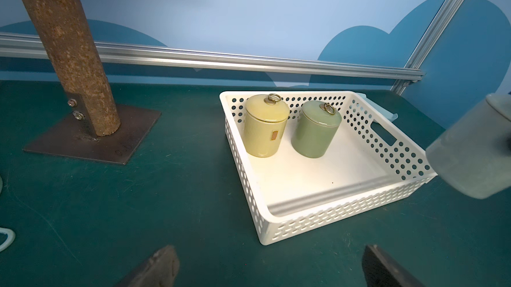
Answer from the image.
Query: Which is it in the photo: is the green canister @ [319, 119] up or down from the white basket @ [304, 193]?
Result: up
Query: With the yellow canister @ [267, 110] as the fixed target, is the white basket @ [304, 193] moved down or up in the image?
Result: up
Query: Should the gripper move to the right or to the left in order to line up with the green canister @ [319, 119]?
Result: right
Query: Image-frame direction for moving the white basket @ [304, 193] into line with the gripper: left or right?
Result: left
